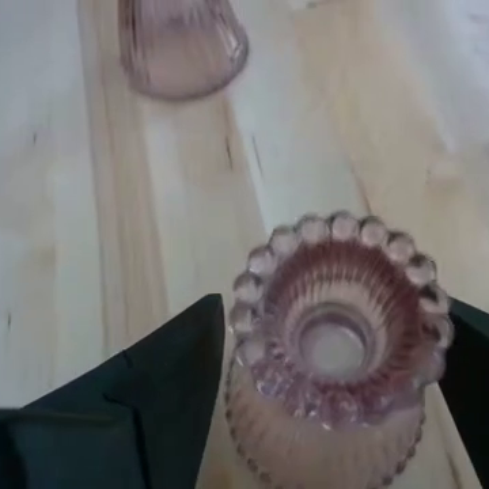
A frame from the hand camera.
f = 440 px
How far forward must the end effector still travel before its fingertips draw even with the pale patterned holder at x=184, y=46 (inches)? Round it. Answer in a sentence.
Along the gripper's pointing direction, the pale patterned holder at x=184, y=46 lies ahead of the fingertips by 5 in.

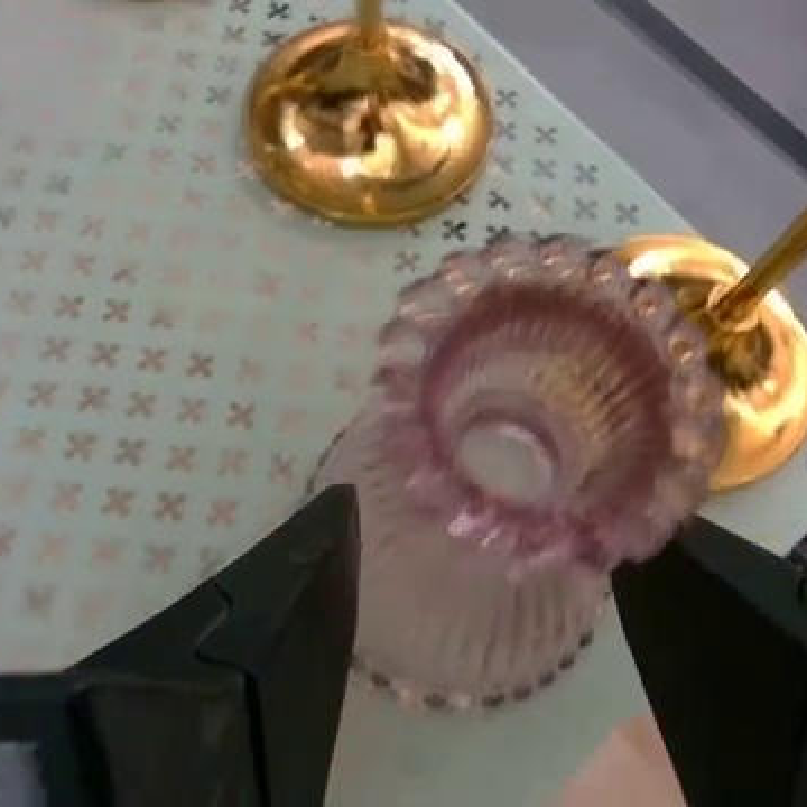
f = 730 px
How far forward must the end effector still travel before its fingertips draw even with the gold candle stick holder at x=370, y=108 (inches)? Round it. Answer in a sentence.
Along the gripper's pointing direction, the gold candle stick holder at x=370, y=108 lies ahead of the fingertips by 4 in.

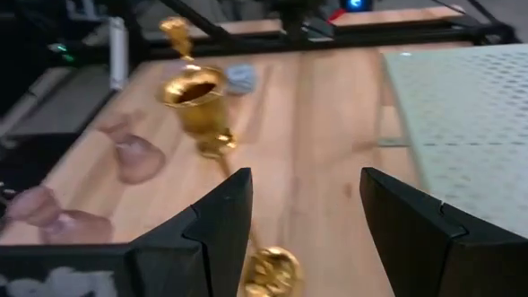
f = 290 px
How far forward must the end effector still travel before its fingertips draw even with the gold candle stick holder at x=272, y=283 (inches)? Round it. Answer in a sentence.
Along the gripper's pointing direction, the gold candle stick holder at x=272, y=283 lies ahead of the fingertips by 5 in.

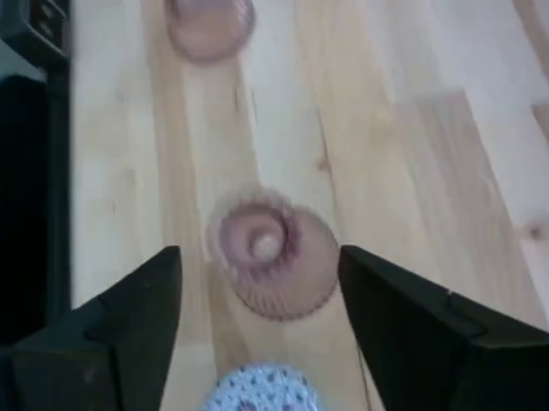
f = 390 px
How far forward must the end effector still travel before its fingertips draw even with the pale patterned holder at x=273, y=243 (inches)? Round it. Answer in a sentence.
Along the gripper's pointing direction, the pale patterned holder at x=273, y=243 lies ahead of the fingertips by 4 in.

